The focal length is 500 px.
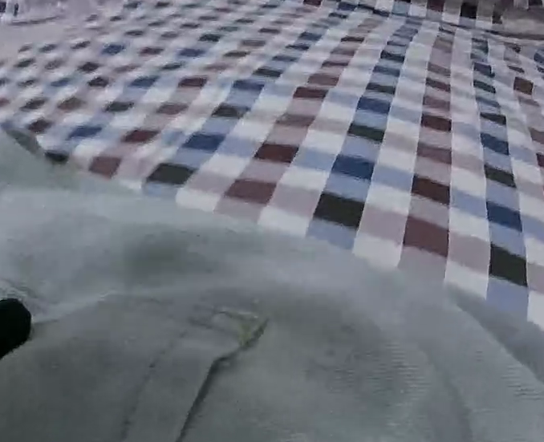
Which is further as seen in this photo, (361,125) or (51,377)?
(361,125)

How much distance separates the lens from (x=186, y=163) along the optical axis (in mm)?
306

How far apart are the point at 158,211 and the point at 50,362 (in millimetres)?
74

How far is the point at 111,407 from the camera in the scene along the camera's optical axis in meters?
0.117

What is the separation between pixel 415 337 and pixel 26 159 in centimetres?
21.8

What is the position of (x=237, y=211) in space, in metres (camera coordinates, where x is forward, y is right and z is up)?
(0.265, -0.018, 0.005)

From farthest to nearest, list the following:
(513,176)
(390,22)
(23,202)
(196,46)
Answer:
(390,22) > (196,46) > (513,176) > (23,202)

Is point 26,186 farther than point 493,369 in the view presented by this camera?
Yes

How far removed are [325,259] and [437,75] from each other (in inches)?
15.29

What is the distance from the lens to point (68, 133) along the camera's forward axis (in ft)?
1.160

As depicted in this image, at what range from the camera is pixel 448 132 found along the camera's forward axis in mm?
367

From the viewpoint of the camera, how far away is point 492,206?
0.973ft

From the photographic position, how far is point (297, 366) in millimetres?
126

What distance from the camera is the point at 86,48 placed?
0.535 meters

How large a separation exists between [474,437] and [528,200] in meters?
0.243

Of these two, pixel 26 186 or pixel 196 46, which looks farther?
pixel 196 46

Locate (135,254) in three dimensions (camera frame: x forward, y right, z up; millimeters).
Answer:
(164, -46, -10)

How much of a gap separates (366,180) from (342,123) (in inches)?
2.99

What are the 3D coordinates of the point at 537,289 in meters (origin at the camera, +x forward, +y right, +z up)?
(0.244, 0.146, -0.031)

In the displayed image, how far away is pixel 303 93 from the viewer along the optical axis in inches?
15.71

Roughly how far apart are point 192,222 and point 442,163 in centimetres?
21.4

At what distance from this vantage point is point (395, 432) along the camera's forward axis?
0.111 metres

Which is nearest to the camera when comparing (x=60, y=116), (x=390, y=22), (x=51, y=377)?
(x=51, y=377)
